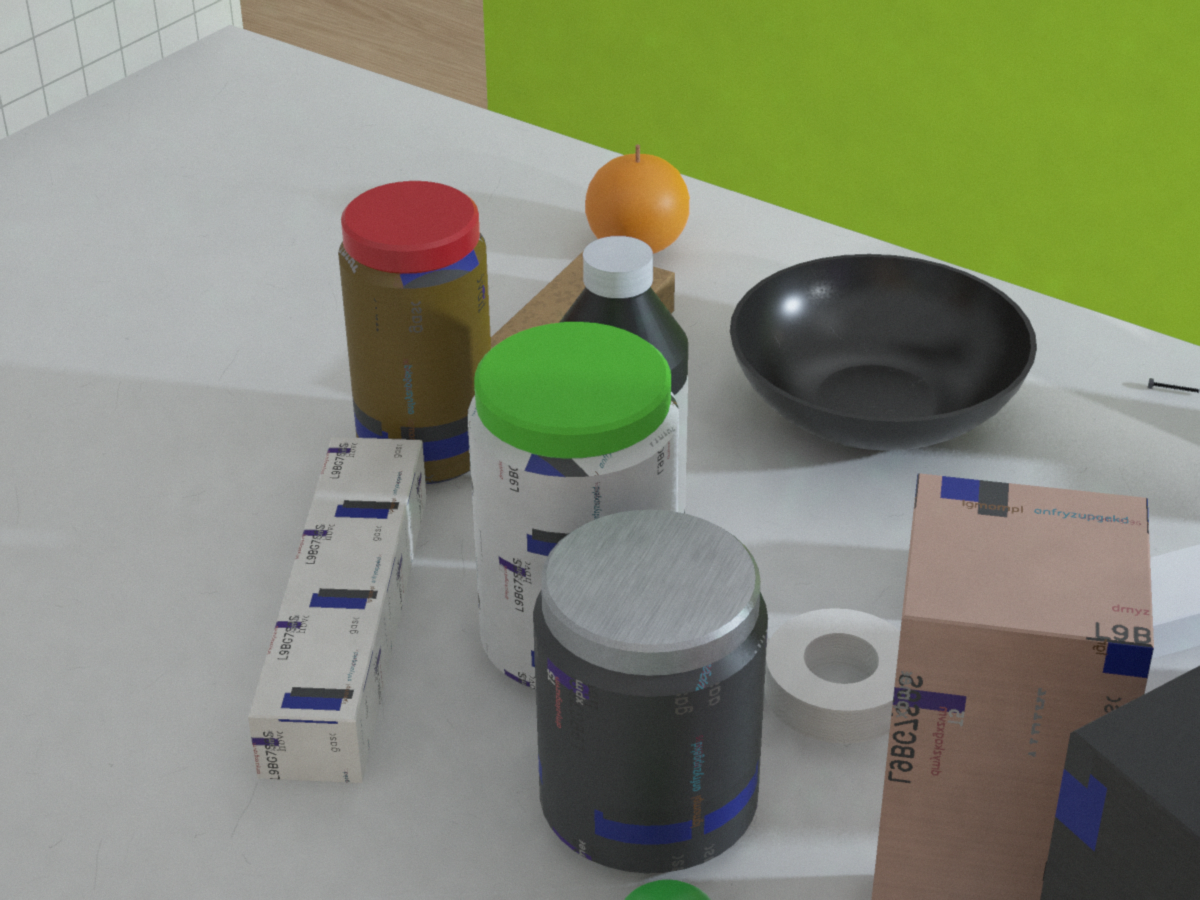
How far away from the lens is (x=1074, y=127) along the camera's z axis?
4.639 ft

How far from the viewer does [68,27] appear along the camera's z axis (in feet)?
4.255

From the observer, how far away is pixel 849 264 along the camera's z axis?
1.074 m

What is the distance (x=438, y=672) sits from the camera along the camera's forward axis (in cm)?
88.2

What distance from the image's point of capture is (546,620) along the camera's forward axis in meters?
0.745

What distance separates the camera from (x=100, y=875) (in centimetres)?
79.0

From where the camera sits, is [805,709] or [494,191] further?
[494,191]

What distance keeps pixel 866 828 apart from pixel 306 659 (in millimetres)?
239

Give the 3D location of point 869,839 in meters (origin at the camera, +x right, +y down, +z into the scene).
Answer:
(0.107, 0.155, 0.802)

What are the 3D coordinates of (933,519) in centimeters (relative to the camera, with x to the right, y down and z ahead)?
(10.7, 2.2, 64.9)

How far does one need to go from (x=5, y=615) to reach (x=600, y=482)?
0.989 ft

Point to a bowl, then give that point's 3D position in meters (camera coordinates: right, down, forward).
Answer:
(882, 349), at (0.150, -0.053, 1.071)

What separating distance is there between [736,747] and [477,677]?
0.159 meters

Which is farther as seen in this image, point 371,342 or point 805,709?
point 371,342

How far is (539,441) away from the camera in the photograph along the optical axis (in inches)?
31.01

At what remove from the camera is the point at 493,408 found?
796 millimetres

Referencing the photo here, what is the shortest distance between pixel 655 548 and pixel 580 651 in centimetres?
5.5

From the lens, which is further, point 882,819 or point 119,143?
point 119,143
